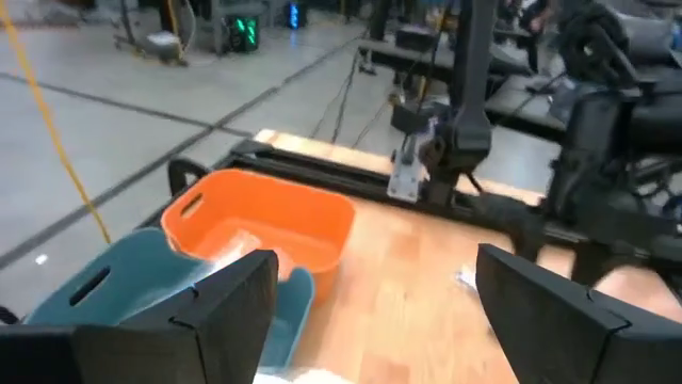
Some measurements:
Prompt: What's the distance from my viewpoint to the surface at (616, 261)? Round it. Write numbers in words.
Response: thirty-three centimetres

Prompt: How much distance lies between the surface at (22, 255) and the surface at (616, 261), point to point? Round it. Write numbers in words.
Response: one hundred ninety-two centimetres

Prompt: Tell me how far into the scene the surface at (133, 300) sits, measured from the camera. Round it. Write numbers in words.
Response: thirty-six centimetres

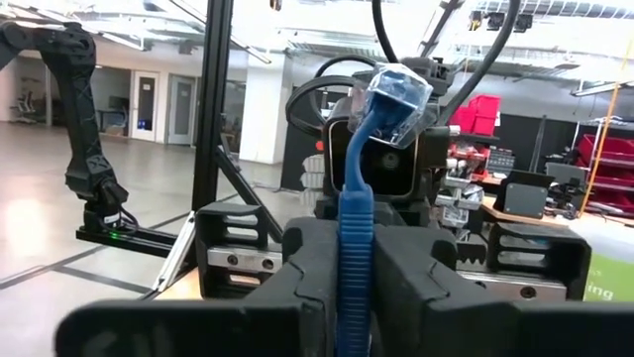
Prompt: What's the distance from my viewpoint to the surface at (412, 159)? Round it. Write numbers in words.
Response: eighteen centimetres

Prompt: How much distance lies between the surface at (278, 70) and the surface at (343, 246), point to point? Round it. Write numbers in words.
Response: five hundred thirty centimetres

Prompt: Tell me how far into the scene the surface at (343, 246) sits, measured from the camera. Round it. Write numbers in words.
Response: nine centimetres

